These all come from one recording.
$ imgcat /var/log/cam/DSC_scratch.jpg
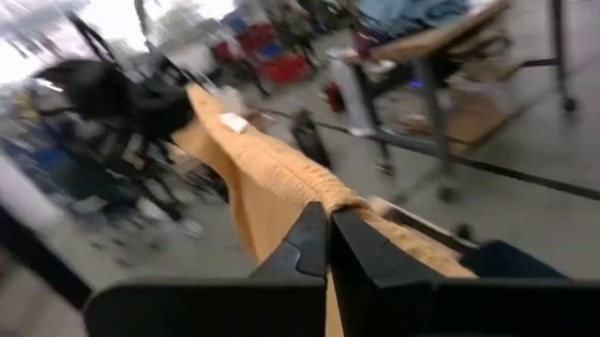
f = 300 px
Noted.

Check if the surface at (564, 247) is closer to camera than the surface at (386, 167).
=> yes
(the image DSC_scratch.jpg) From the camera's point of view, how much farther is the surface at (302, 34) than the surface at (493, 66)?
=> The surface at (302, 34) is 2.6 m farther back.
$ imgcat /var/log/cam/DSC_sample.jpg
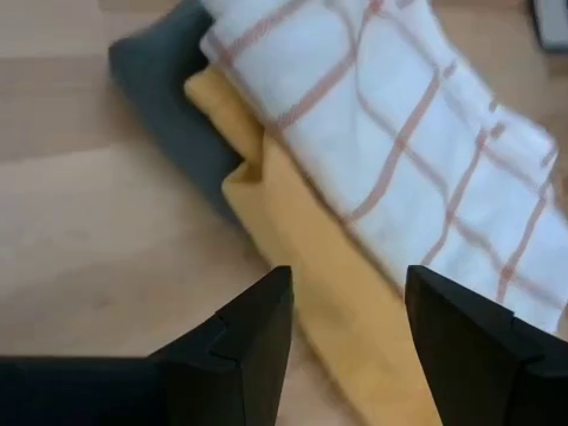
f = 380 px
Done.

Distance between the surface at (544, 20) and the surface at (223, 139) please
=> The distance is about 0.4 m.
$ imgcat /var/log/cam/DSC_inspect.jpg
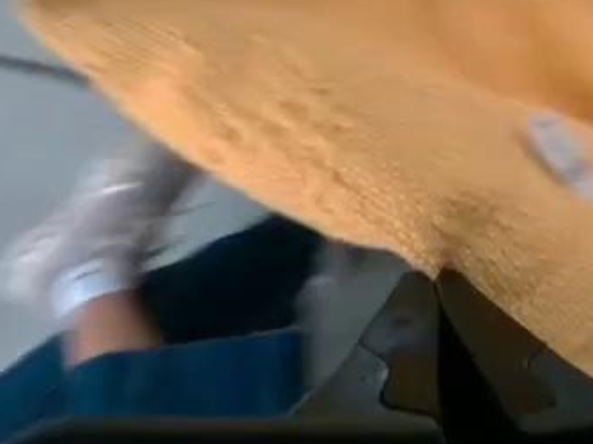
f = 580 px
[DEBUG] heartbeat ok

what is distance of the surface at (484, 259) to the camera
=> 0.1 m, roughly.
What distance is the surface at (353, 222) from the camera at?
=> Depth: 0.1 m.
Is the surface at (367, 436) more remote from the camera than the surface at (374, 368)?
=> no
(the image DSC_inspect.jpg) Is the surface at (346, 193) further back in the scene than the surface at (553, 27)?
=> no
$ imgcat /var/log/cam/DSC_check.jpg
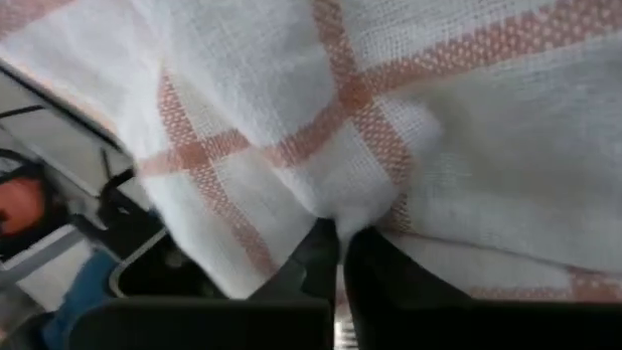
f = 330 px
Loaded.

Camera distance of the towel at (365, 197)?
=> Estimated at 0.1 m.
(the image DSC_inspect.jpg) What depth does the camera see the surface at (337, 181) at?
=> Around 0.1 m.
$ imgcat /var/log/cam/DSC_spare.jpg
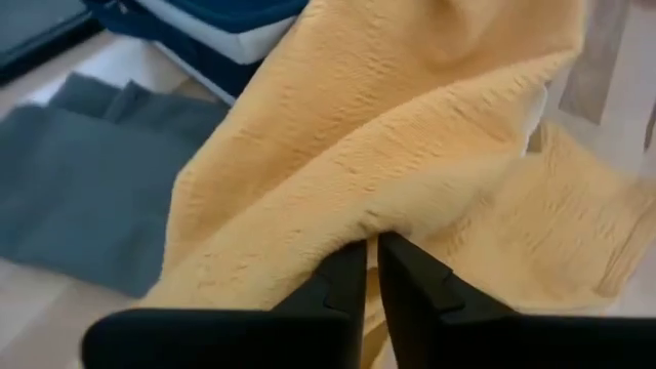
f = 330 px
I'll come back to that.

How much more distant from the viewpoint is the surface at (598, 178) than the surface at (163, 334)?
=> The gap is 0.3 m.
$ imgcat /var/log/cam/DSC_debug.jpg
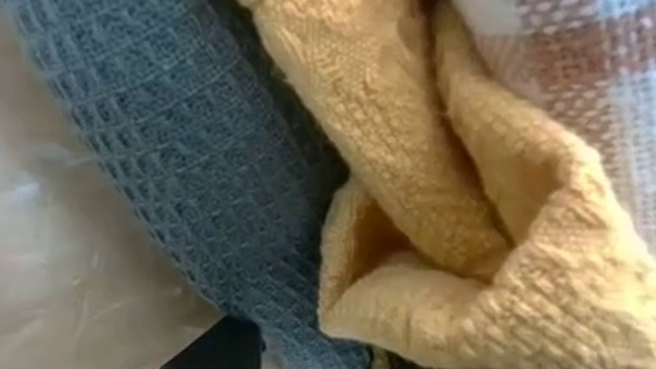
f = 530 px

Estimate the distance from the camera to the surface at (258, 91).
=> Somewhere near 0.1 m.
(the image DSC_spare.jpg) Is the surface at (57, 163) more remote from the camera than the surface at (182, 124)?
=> no
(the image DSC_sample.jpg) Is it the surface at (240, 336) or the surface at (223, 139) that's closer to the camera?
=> The surface at (240, 336), I think.
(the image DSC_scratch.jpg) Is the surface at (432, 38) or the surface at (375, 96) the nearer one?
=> The surface at (432, 38) is closer.
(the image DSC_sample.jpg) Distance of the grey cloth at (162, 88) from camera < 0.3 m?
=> yes
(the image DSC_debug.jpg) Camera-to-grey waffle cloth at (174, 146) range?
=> It's roughly 0.1 m from the lens.
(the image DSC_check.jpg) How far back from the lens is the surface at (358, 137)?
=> The depth is 0.1 m.
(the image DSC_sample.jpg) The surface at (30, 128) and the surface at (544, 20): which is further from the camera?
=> The surface at (544, 20).
